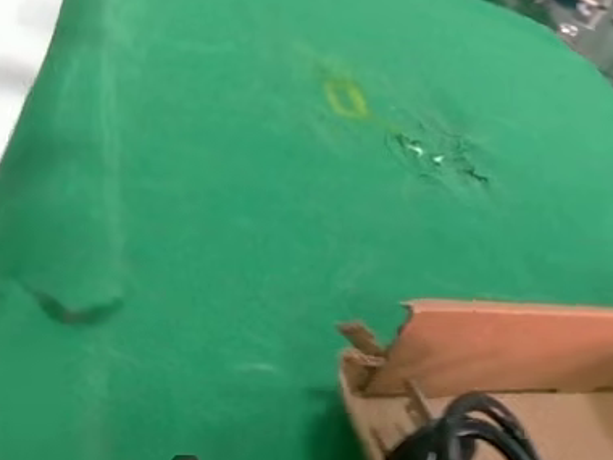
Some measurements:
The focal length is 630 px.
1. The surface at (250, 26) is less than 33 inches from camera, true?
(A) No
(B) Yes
B
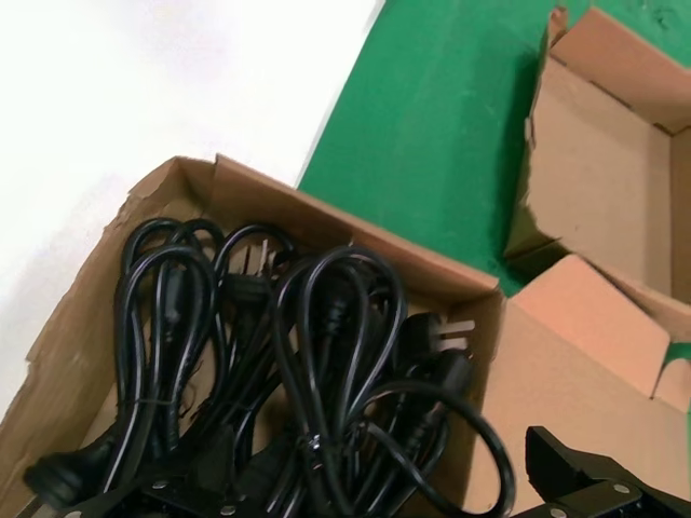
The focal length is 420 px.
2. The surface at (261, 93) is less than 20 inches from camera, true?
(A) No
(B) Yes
B
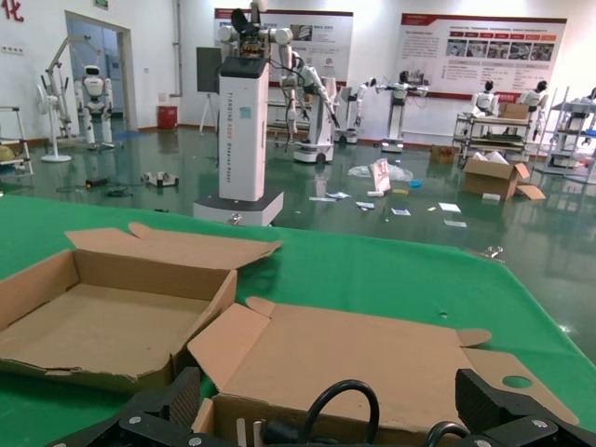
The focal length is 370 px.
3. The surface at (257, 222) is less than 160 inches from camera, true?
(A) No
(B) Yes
B
